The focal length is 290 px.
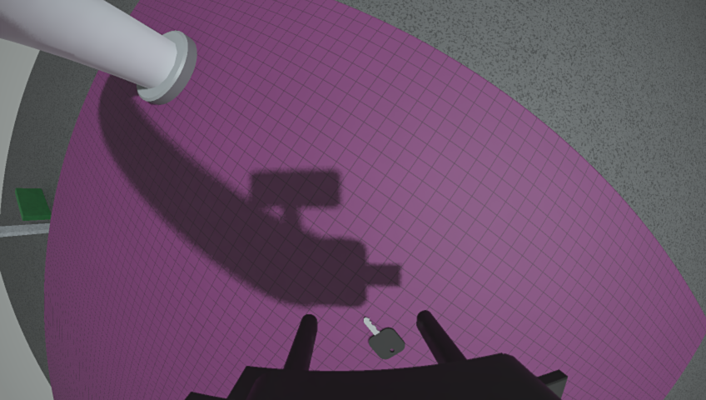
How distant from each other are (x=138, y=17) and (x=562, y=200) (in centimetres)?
58.2

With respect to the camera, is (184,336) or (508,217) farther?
(184,336)

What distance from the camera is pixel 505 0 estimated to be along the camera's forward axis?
860 millimetres

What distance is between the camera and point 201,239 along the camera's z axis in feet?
0.858

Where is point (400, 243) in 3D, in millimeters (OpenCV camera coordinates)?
(38, 35, 227)

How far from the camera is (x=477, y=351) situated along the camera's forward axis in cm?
21.4

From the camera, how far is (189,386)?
27.2 cm

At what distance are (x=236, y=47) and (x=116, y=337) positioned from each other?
43.9cm

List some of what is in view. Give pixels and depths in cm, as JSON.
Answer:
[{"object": "key", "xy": [385, 341], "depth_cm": 22.6}]

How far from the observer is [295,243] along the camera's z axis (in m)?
0.243

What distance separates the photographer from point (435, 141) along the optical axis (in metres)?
0.221

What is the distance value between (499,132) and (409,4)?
101.2 centimetres

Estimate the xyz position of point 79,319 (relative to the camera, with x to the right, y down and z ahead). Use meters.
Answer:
(-0.498, 0.218, 0.326)

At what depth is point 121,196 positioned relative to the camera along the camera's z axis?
287mm

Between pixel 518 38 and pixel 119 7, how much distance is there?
2.500 meters

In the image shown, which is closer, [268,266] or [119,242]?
[268,266]

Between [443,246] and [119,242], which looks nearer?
[443,246]

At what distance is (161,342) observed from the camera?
279 mm
